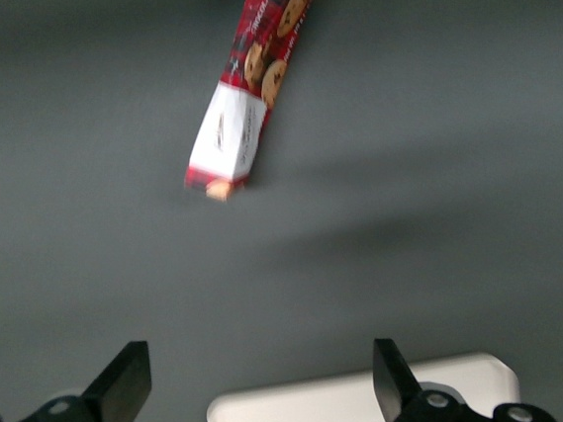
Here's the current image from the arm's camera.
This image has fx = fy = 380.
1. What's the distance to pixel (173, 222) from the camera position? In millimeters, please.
396 millimeters
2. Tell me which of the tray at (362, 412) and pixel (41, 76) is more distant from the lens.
the tray at (362, 412)
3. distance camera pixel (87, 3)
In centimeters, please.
34.5 centimeters
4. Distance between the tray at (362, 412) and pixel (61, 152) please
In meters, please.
0.434 meters
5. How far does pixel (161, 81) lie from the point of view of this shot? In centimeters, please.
36.0 centimeters
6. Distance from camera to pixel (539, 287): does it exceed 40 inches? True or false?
false
